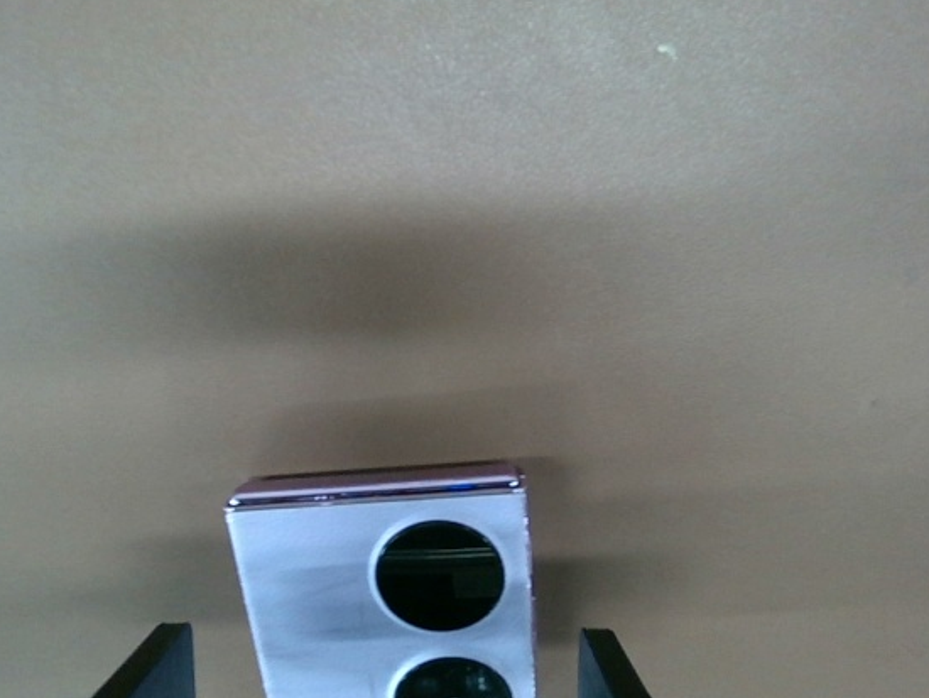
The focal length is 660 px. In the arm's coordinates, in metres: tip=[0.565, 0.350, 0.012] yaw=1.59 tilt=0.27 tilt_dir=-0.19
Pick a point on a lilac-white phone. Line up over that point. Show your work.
Lilac-white phone: pixel (382, 617)
Where the gripper would land: (388, 637)
Gap right in the picture: about -0.002 m
Gap up in the picture: about 0.006 m
Picture right, in the arm's axes = (cos(yaw), sin(yaw)) = (cos(1.59), sin(1.59)) = (-0.019, 1.000)
Picture up, in the arm's axes = (-sin(yaw), cos(yaw)) = (-1.000, -0.019)
Move = gap right * picture right + gap up * picture up = -0.002 * (-0.019, 1.000) + 0.006 * (-1.000, -0.019) = (-0.006, -0.002) m
Target = tip + move = (0.565, 0.350) + (-0.006, -0.002) = (0.559, 0.348) m
Length of the move = sqrt((-0.006)^2 + (-0.002)^2) = 0.006 m
Already lined up (within 0.02 m)? 0.006 < 0.02, so yes
